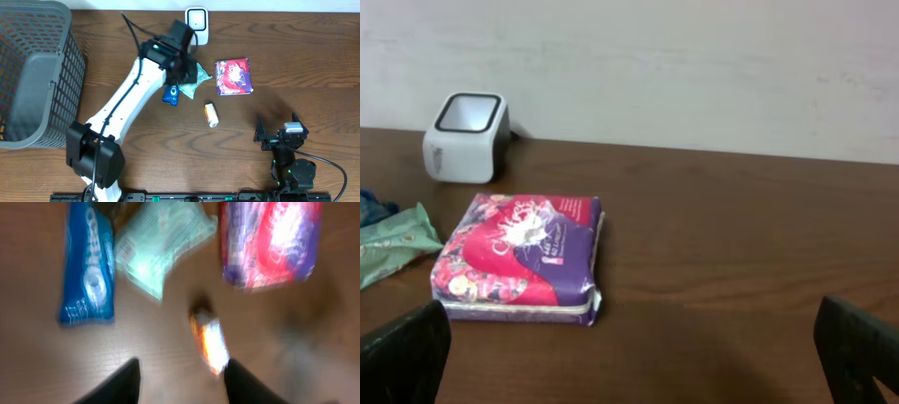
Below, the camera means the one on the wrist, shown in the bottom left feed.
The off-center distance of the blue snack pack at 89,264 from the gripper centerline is 9.6 cm to the left.
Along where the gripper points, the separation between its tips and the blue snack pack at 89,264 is 11.8 cm.
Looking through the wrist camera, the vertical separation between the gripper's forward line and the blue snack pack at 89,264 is 2.6 cm up.
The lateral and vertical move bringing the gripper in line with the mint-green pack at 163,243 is 1.9 cm to the left and 4.3 cm up.
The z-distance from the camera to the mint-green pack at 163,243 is 20.3 cm.
